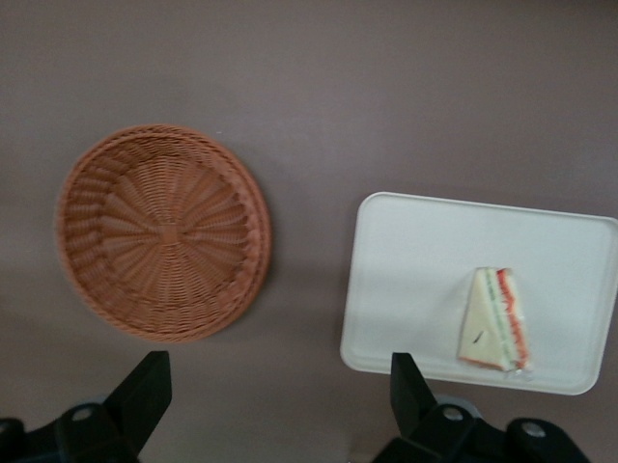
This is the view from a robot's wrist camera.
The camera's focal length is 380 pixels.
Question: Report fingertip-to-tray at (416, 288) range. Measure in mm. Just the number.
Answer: 416

